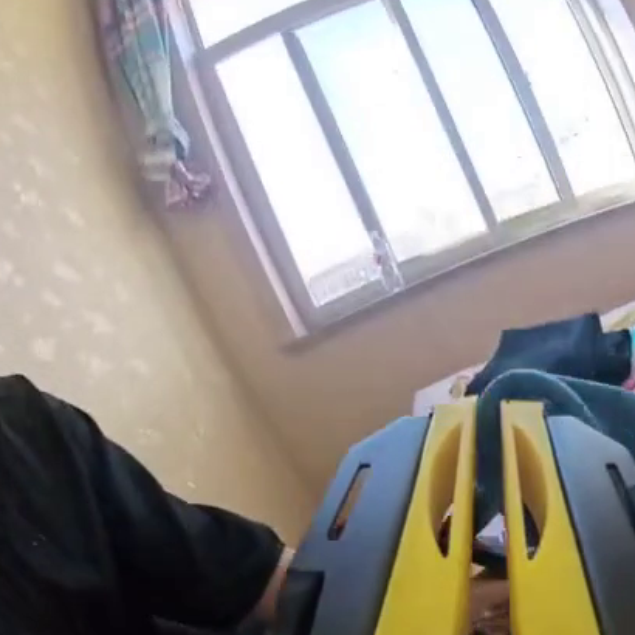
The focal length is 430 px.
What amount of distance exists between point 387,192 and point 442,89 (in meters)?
0.54

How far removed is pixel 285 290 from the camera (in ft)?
6.43

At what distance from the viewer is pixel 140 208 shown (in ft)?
5.95

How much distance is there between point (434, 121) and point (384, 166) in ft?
0.96

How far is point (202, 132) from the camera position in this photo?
1861 millimetres

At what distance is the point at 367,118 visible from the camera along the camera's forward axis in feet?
6.19

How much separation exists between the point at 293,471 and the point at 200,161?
4.548ft

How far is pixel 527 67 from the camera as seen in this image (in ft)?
5.66

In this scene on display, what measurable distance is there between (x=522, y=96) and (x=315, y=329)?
4.493 feet

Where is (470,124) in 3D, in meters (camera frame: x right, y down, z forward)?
(0.600, -0.877, 1.786)

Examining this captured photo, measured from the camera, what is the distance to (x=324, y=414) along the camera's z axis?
1856mm

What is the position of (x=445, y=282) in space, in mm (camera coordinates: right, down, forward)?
(491, -147, 1678)

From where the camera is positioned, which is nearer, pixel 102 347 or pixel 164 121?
pixel 102 347

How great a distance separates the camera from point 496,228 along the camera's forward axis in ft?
5.74

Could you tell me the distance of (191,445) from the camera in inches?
57.84

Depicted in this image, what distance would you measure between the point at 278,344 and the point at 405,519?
5.948 ft

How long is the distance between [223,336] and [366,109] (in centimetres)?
114.8

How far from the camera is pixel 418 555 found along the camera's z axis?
0.222 ft

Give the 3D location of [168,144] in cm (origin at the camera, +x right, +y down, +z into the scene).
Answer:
(-63.0, -69.0, 173.5)
